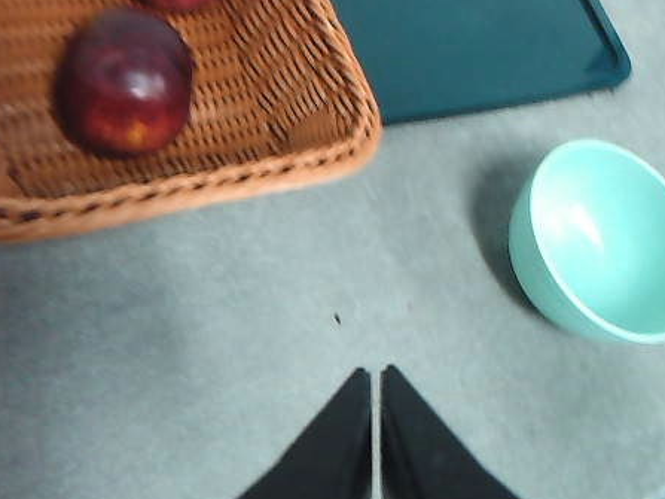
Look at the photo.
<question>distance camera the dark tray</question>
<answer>Around 0.482 metres.</answer>
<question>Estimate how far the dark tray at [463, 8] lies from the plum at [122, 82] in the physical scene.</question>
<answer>Around 0.278 metres.</answer>
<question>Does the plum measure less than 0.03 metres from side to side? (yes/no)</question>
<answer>No.</answer>
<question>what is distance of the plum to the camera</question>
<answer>Around 0.281 metres.</answer>
